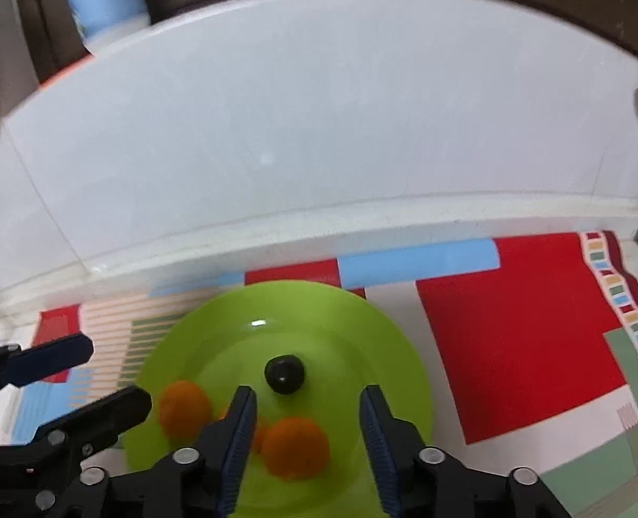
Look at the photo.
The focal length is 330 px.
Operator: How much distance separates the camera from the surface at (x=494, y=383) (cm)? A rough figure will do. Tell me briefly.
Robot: Close to 20 cm.
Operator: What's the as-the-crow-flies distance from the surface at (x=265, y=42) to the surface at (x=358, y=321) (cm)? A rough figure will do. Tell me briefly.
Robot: roughly 22 cm
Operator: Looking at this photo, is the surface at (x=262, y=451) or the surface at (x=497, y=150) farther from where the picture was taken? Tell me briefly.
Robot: The surface at (x=497, y=150) lies farther out.
